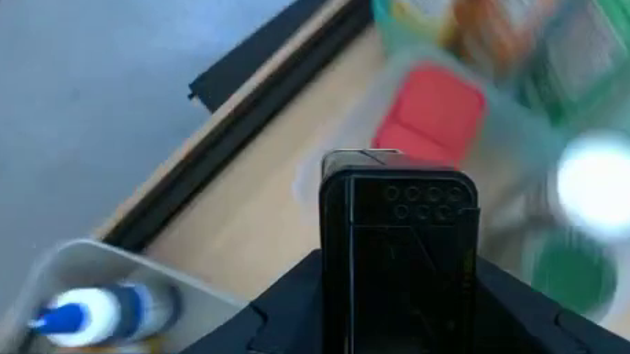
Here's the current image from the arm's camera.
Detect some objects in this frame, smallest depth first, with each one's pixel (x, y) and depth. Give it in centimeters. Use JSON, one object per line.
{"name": "green lid jar", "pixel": [574, 270], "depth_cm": 20.2}
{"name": "white glue bottle", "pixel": [127, 311], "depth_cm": 23.3}
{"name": "red object", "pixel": [435, 116], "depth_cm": 24.3}

